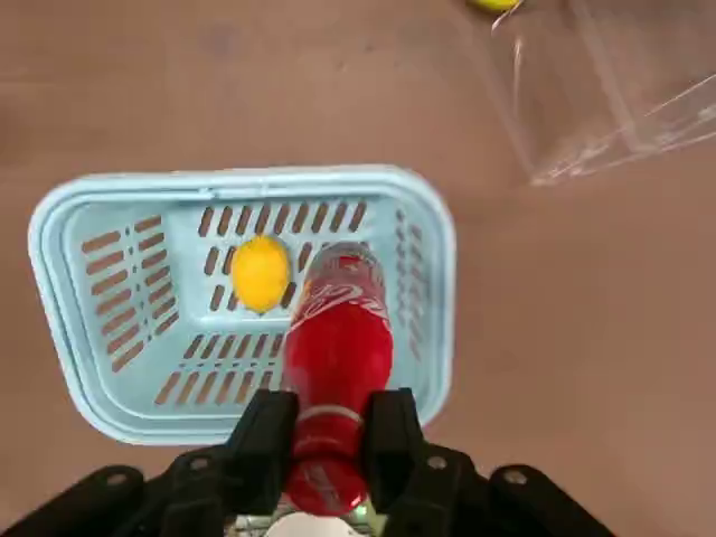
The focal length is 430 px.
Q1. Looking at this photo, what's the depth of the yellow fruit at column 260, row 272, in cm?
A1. 45.9 cm.

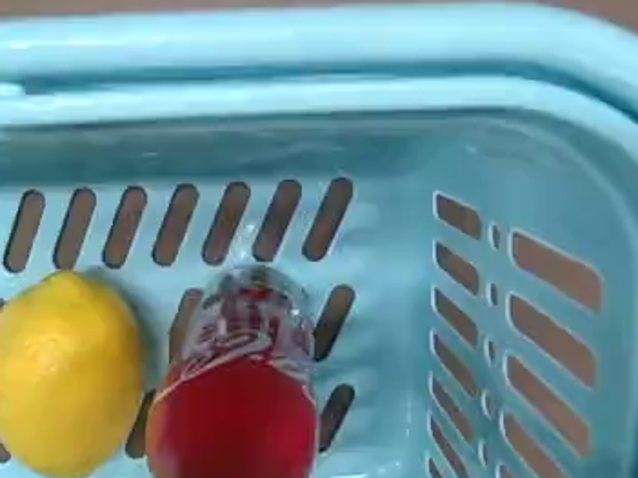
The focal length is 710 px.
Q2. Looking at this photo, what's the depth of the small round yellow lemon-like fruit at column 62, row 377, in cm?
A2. 25.6 cm.

